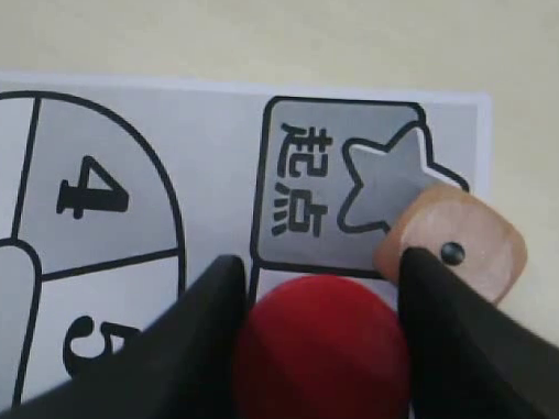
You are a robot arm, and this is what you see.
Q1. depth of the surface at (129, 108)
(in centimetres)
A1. 17.7 cm

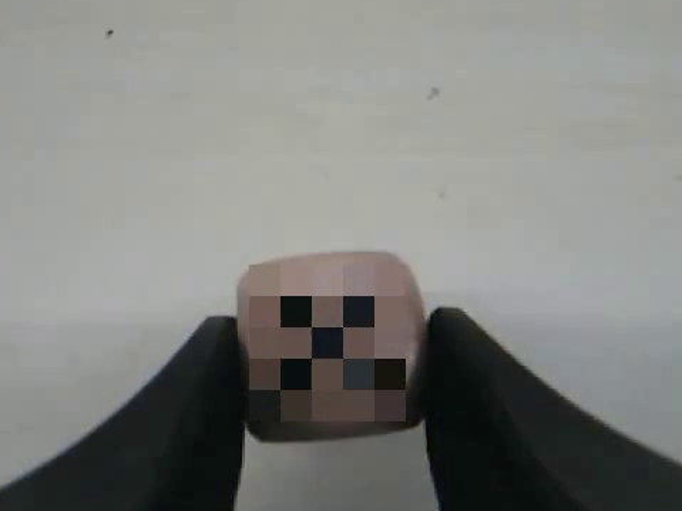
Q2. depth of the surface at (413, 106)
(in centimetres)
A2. 19.3 cm

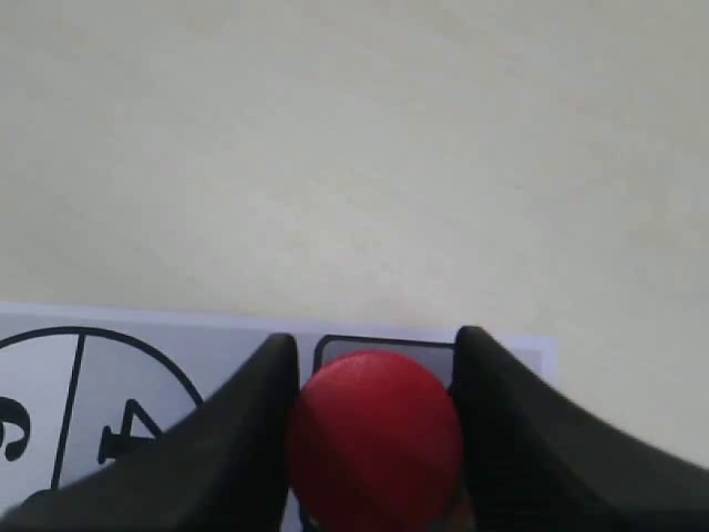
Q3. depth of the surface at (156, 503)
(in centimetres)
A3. 5.7 cm

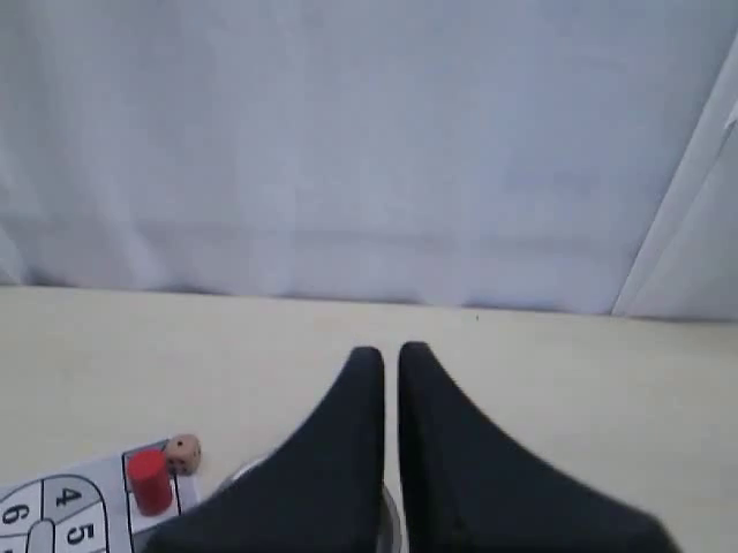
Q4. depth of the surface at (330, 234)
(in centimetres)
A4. 80.2 cm

